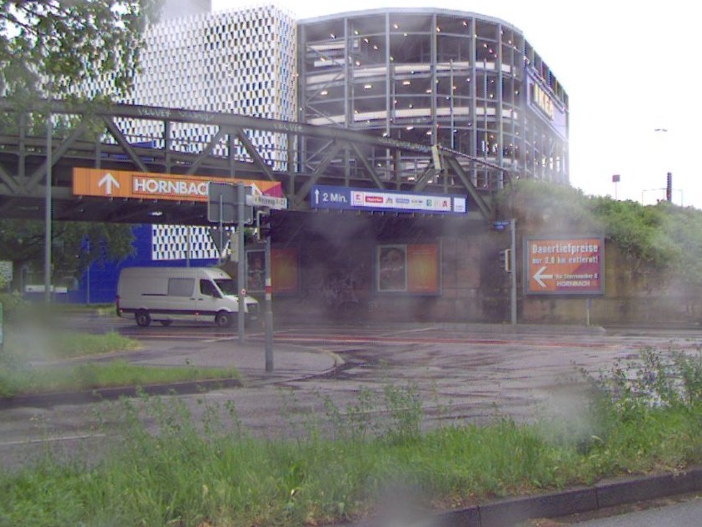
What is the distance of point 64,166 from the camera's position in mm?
33008

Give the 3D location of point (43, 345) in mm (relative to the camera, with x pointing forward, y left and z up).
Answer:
(18066, 6827, -1760)

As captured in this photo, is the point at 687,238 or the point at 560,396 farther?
the point at 687,238

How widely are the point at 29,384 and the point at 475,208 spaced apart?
33.3 meters

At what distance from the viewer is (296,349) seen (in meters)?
19.7

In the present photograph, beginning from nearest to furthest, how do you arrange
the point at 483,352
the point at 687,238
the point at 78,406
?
the point at 78,406 < the point at 483,352 < the point at 687,238

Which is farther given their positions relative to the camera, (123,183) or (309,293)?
(309,293)

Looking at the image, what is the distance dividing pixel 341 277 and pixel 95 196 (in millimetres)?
14722

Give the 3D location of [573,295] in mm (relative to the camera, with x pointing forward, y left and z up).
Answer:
(40626, -10941, -1544)

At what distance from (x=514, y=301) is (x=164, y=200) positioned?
17951mm

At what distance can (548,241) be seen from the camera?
41.0 meters

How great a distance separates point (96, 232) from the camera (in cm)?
6231

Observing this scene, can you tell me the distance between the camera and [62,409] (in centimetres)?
1194

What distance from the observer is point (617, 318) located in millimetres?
36790

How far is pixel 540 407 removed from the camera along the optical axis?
20.9ft

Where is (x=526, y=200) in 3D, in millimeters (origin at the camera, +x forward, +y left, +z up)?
(41760, -8891, 3045)

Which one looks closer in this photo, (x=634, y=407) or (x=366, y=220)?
(x=634, y=407)

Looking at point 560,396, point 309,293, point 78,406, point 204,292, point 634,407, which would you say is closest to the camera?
point 560,396

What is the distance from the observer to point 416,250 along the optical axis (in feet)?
143

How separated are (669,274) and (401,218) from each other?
46.4 ft

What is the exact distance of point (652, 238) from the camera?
40312 mm

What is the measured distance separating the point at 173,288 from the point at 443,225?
623 inches

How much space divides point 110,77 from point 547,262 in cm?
2962
